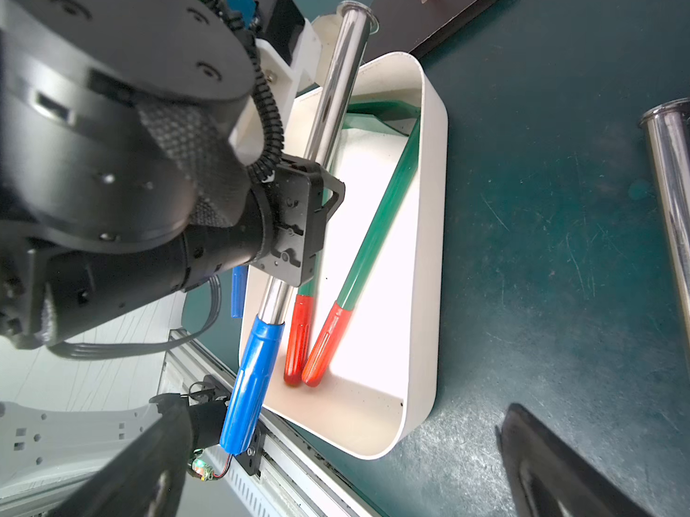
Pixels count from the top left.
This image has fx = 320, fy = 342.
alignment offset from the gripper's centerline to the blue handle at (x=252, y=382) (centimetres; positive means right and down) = (-6.9, 10.8)
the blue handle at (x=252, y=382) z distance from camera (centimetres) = 24.2
